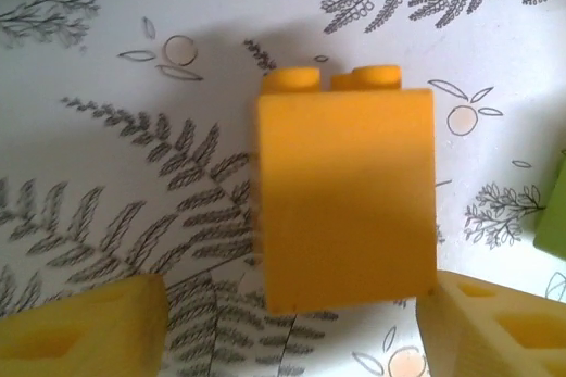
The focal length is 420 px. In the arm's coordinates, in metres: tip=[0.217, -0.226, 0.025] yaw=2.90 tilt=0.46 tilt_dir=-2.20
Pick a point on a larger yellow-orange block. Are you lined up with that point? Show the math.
Larger yellow-orange block: at (347, 234)
Spot straight below the gripper: (292, 291)
Gap right in the image ~ 0.006 m
Gap up in the image ~ 0.017 m
Image right, in the arm's axes = (cos(yaw), sin(yaw)) = (cos(2.90), sin(2.90)) = (-0.971, 0.239)
Image up, in the arm's axes = (-sin(yaw), cos(yaw)) = (-0.239, -0.971)
Move = gap right * image right + gap up * image up = 0.006 * (-0.971, 0.239) + 0.017 * (-0.239, -0.971) = (-0.010, -0.015) m
New position = tip + move = (0.217, -0.226) + (-0.010, -0.015) = (0.207, -0.241) m
Length of the move = sqrt((-0.010)**2 + (-0.015)**2) = 0.018 m
Lined up (within 0.02 m)? 0.018 < 0.02, so yes
